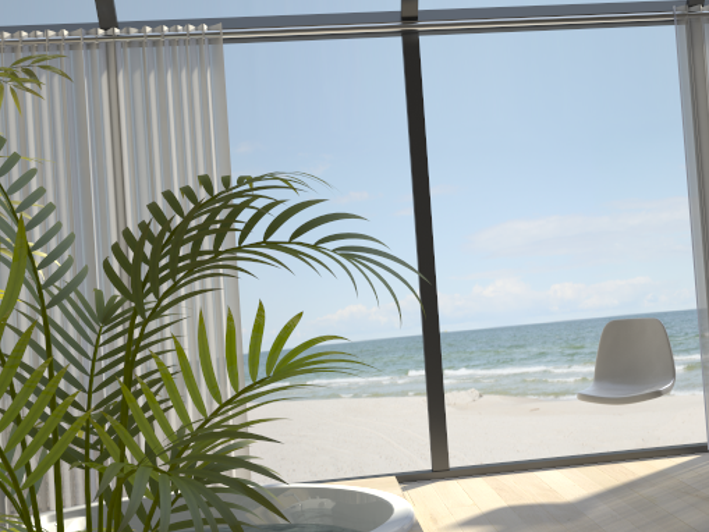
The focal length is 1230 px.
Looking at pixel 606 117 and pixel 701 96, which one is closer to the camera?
pixel 701 96

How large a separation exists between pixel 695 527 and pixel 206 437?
9.51 feet

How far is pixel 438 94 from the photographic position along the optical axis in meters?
16.0

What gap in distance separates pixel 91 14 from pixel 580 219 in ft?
21.6

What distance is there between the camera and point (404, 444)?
15.9m

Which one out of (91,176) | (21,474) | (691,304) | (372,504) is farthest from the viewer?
(691,304)

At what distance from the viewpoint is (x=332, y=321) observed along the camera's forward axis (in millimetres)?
15904

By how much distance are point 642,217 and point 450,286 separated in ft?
8.69

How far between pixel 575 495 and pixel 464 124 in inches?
446

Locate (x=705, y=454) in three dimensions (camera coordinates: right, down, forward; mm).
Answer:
(1636, 884, 5655)

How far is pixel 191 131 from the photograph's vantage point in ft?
18.1

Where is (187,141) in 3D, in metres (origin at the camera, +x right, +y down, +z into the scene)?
(-0.73, -0.55, 5.50)

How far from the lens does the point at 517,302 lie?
52.2ft

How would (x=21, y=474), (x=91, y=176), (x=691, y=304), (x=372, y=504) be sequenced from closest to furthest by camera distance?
(x=21, y=474)
(x=372, y=504)
(x=91, y=176)
(x=691, y=304)

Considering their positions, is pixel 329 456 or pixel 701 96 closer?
pixel 701 96

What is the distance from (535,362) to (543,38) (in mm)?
4234

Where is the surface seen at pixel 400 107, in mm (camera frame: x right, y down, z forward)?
(597, -2052, 15967)

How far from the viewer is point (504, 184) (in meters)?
15.9

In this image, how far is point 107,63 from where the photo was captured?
5.52 meters

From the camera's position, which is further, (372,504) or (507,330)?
(507,330)

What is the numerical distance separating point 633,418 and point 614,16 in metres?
10.9

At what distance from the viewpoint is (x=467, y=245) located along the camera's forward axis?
1595cm

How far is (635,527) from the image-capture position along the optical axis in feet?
14.1
